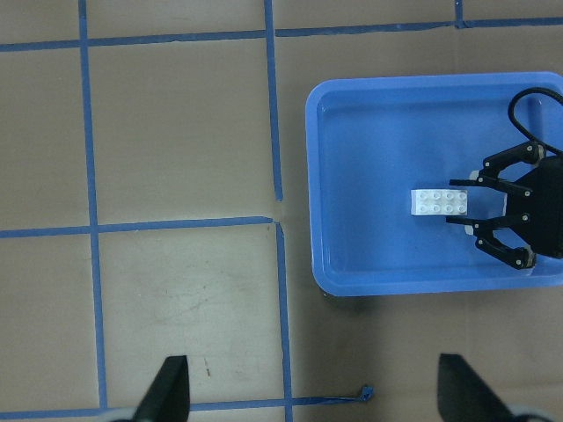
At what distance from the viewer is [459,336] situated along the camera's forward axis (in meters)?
0.534

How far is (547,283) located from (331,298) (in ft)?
0.876

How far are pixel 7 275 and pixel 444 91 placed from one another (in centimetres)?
61.1

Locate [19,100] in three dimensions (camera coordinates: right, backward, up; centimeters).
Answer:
(-34.4, -53.0, 14.6)

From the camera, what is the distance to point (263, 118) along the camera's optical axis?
0.531 m

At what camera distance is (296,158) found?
20.94 inches

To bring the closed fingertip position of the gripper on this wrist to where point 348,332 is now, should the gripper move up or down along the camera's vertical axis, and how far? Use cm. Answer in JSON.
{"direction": "down", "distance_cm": 10.0}

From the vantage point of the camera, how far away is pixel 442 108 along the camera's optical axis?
0.531 metres

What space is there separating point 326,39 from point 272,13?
78 mm

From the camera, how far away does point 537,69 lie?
1.742 ft

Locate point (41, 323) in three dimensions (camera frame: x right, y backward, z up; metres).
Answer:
(-0.316, -0.532, -0.146)

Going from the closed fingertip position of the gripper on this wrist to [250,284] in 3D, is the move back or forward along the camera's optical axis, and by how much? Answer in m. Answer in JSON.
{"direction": "forward", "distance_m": 0.373}

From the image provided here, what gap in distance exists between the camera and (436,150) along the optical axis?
1.743 ft

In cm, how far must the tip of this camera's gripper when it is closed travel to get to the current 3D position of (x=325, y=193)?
38.2

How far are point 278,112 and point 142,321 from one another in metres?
0.326

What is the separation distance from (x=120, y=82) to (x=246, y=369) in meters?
0.410

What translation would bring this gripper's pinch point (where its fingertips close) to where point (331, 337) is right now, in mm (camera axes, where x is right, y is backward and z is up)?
(50, -373, -105)

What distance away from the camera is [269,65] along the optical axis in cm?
53.1

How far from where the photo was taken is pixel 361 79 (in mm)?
503

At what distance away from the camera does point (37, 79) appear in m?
0.529

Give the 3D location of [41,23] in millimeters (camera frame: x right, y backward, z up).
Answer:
(-315, -529, 247)

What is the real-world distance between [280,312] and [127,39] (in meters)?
0.408
